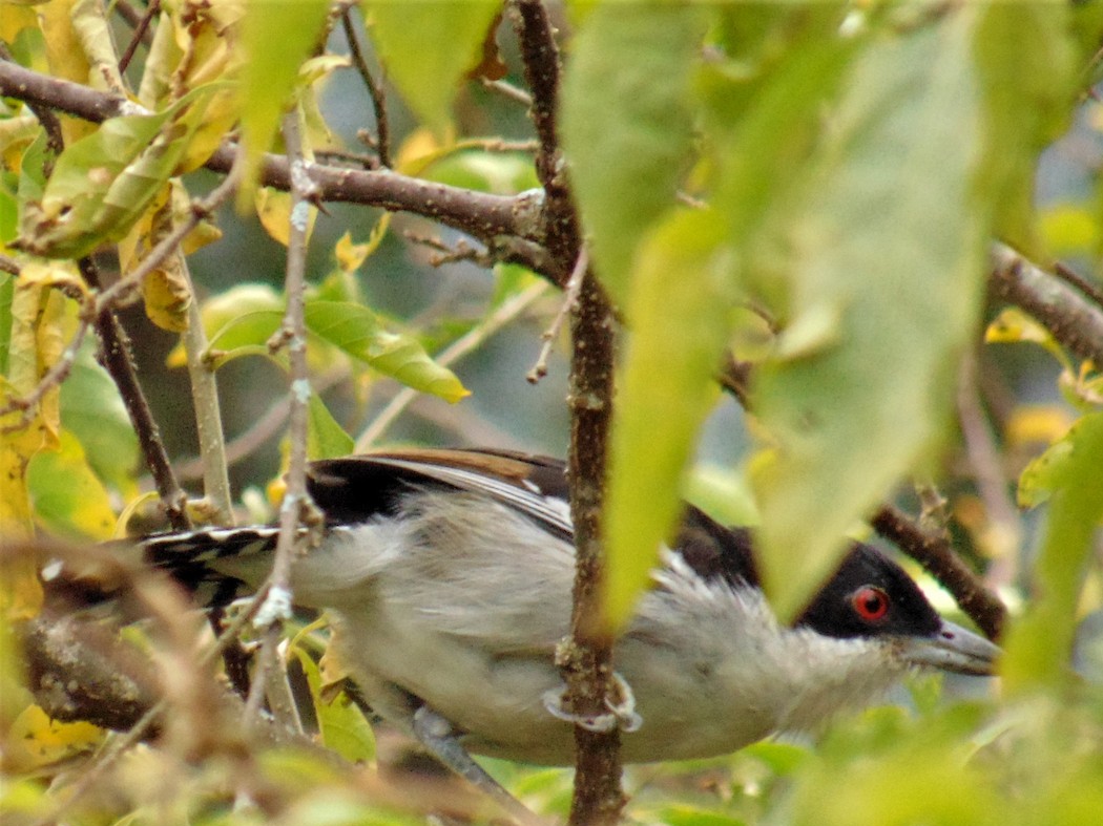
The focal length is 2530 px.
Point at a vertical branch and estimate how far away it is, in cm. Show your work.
Position in the image: (296, 417)
Opposite edges: (251, 714), (296, 114)
Span in the image = sqrt((296 - 251)^2 + (714 - 114)^2) = 602 px
Real span ≈ 13.0 cm
Depth = focal length * real span / span in the image = 2530 * 13.0 / 602 = 54.6 cm
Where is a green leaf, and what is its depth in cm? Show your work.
Position in the image: (870, 297)
Opposite edges: (789, 615), (956, 11)
Span in the image = sqrt((956 - 789)^2 + (615 - 11)^2) = 627 px
Real span ≈ 9.9 cm
Depth = focal length * real span / span in the image = 2530 * 9.9 / 627 = 39.9 cm
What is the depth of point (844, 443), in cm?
39.6
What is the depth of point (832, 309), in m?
0.399
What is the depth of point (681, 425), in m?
0.403
